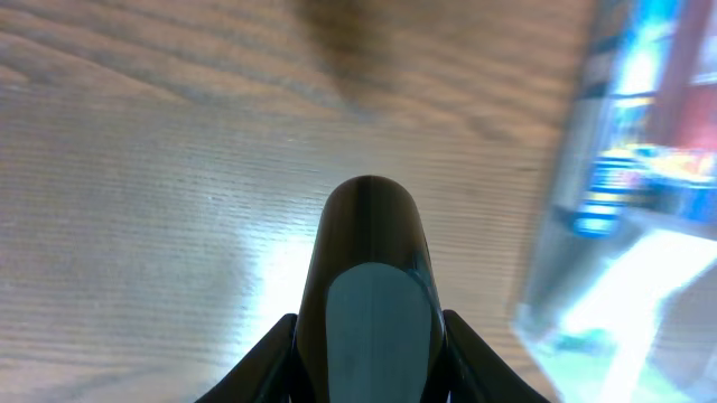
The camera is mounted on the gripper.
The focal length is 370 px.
[request] Is it the container seen at <627, 191> or the surface at <154, 35> that's closer to the camera? Answer in a sentence.
[reply] The surface at <154, 35> is closer to the camera.
[request] Using depth, how far is the container seen at <627, 191> from the surface at <477, 288>? Tell me briefly.
[reply] Best guess: 11.7 centimeters.
[request] Could you estimate how far the surface at <307, 185> is from the camera? Tell me briefly.
[reply] About 22.8 centimeters from the camera.
[request] From the camera's point of view, how much farther is the surface at <477, 288> than the surface at <142, 292>? Answer in a sentence.
[reply] The surface at <477, 288> sits 4.3 centimeters further back.
[request] How far back from the lens is the surface at <20, 161>? Tell me briefly.
[reply] About 19.8 centimeters from the camera.
[request] What's the camera's distance to the surface at <461, 178>? Tell me briefly.
[reply] Close to 24.5 centimeters.
[request] What's the depth to the surface at <605, 97>? Tell me briefly.
[reply] Roughly 21.4 centimeters.
